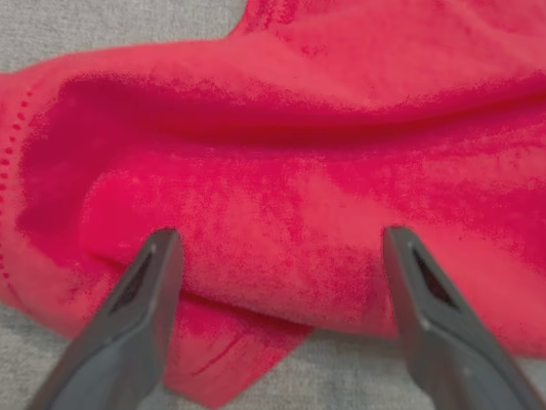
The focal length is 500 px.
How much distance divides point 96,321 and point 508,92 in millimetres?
123

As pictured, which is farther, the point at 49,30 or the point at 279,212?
the point at 49,30

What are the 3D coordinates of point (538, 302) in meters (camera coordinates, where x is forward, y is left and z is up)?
(0.133, -0.072, -0.027)

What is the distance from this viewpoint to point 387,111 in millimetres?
128

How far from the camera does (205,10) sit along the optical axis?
19.3 centimetres

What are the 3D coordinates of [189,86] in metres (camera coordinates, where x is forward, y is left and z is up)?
(0.108, 0.018, 0.025)

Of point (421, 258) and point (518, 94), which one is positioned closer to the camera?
point (421, 258)

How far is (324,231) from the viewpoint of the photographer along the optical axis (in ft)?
0.401

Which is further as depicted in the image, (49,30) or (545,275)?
(49,30)

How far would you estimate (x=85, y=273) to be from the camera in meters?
0.109

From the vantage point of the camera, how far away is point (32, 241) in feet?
0.322

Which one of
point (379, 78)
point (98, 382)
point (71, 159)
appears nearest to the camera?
point (98, 382)

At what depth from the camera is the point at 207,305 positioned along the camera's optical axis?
128 millimetres

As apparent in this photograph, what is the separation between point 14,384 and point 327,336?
0.263ft

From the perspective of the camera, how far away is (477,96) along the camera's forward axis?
13.7cm

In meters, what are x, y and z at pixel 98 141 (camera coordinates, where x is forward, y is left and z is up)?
(0.110, 0.037, 0.014)

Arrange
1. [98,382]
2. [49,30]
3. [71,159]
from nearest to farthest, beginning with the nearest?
1. [98,382]
2. [71,159]
3. [49,30]

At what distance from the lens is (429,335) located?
3.03 inches

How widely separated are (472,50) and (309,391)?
0.347 ft

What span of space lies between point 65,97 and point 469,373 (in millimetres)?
85

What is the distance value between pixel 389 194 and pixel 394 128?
1.8 cm

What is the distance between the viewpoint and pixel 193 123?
117 millimetres

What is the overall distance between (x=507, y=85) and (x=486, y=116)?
0.011 metres
